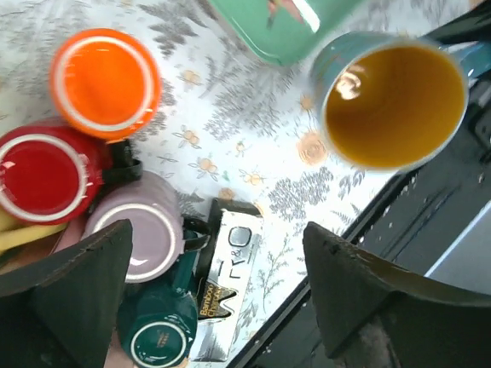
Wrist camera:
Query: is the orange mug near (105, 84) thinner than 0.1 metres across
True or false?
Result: True
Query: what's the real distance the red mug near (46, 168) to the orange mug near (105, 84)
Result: 0.079 metres
